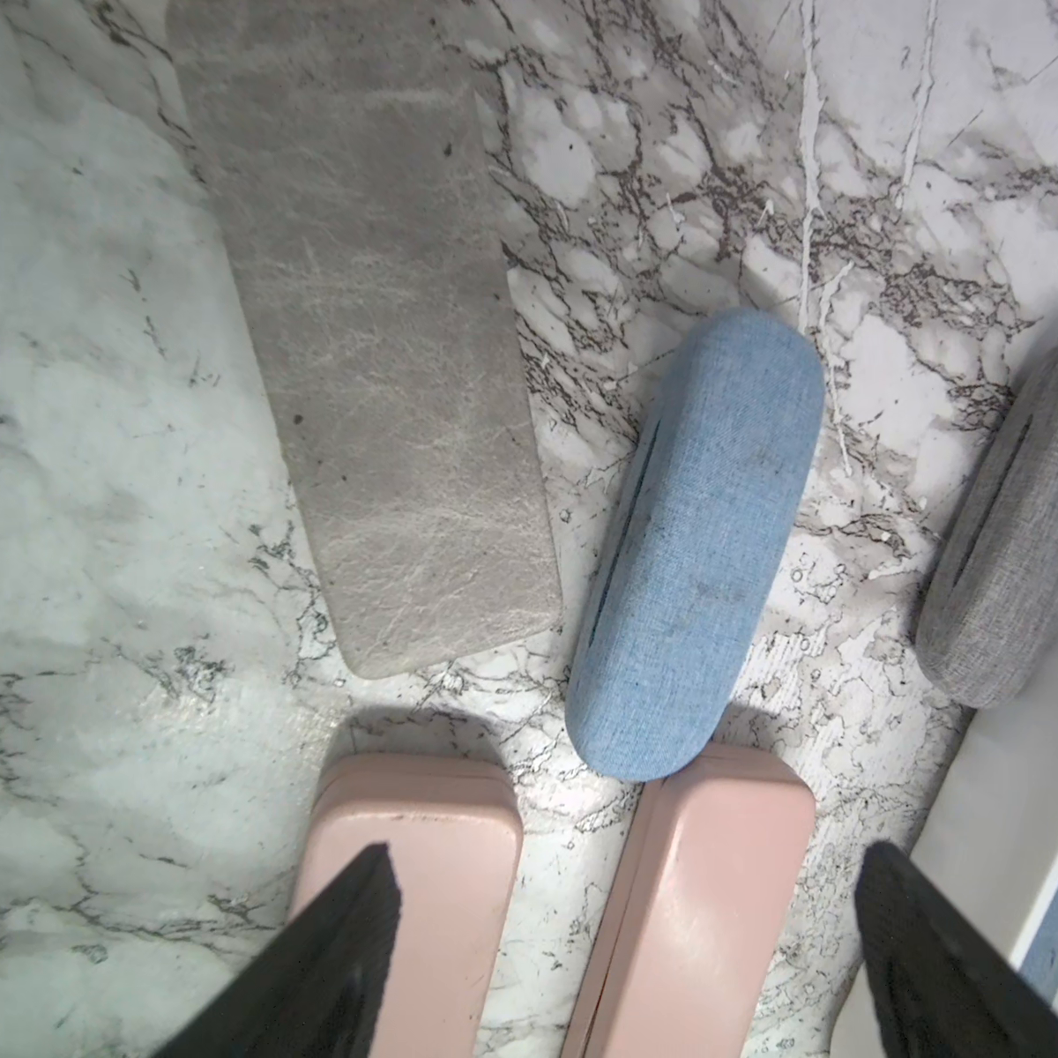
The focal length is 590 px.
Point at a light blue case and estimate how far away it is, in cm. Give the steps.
Position in the image: (711, 490)
Edges: (613, 776), (772, 318)
Span in pixels = √((772 − 613)² + (776 − 318)²) = 485 px
Physical span ≈ 15.2 cm
Distance = focal length × physical span ÷ span in pixels = 590 × 15.2 ÷ 485 = 18.5 cm
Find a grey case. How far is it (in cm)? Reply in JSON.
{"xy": [1052, 475], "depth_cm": 23.8}
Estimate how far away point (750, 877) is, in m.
0.23
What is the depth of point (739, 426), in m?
0.19
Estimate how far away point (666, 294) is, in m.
0.21
